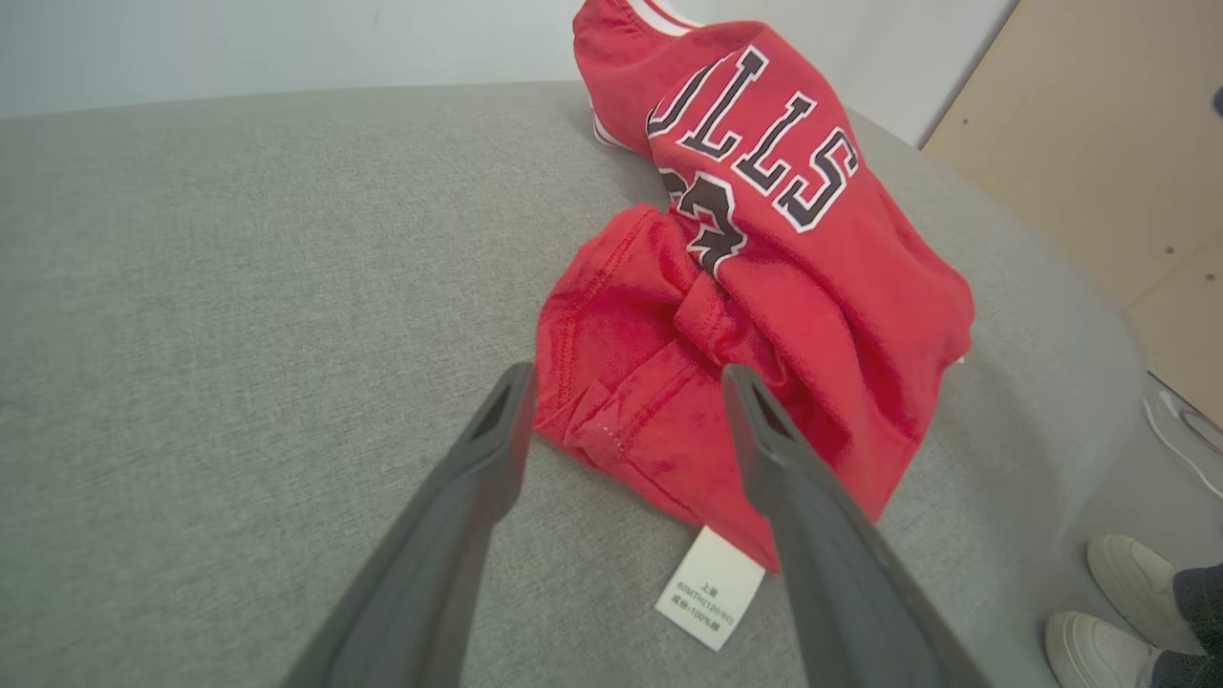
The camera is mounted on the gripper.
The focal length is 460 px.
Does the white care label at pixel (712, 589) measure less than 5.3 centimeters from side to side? Yes.
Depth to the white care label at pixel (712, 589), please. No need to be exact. The distance between the lens and the white care label at pixel (712, 589) is 16 centimeters.
